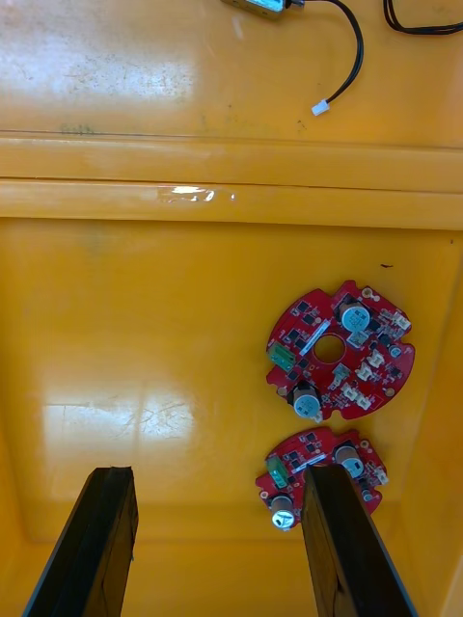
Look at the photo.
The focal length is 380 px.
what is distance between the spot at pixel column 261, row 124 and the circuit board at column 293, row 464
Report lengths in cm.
22.9 cm
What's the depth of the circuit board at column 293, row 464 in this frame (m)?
0.276 m
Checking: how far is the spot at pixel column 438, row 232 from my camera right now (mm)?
225 mm
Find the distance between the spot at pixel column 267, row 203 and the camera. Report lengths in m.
0.153 m
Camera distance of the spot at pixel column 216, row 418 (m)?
0.268 m
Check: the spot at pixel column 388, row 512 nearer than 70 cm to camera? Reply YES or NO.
YES
